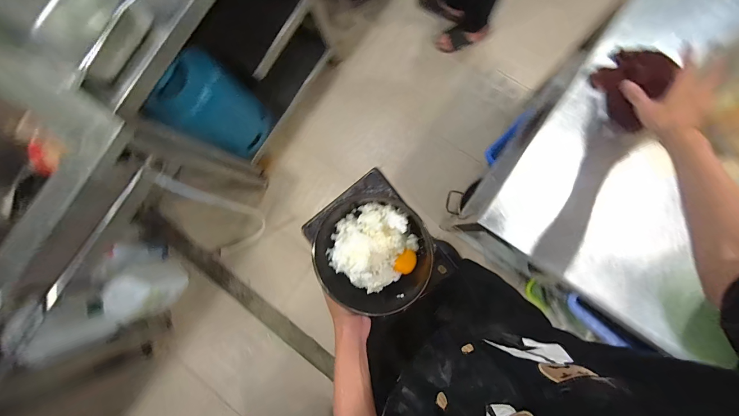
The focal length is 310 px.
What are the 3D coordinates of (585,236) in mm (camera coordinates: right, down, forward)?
(432, 57, 626)

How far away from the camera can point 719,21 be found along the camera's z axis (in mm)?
608

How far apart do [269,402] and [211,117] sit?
1344mm

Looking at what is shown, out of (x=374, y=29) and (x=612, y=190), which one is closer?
(x=612, y=190)

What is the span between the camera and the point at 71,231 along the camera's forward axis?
3.526 ft

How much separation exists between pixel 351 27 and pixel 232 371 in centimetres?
174.5

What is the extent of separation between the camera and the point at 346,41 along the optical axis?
1494 millimetres

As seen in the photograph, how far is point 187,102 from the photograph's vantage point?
3.280 feet

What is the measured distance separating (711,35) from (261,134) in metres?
1.375

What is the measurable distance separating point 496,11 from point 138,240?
1.811 metres

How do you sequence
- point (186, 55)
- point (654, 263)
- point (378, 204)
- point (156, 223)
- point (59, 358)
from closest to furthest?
1. point (378, 204)
2. point (654, 263)
3. point (186, 55)
4. point (59, 358)
5. point (156, 223)

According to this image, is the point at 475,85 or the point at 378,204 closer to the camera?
the point at 378,204

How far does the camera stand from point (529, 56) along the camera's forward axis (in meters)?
1.381

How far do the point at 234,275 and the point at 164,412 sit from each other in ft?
2.695

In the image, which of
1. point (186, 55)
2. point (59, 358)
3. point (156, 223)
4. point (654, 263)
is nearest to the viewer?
point (654, 263)

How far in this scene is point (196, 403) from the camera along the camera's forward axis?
5.221 ft

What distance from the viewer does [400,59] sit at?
1.545 m

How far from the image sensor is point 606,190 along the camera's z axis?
610mm

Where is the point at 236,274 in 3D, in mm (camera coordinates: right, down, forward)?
(-646, 321, 1523)

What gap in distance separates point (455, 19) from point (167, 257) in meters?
1.760

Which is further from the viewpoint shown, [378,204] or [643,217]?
[643,217]

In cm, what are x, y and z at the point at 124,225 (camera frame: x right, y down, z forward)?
(-103.2, 7.5, 132.1)

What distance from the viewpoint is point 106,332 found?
4.244 ft
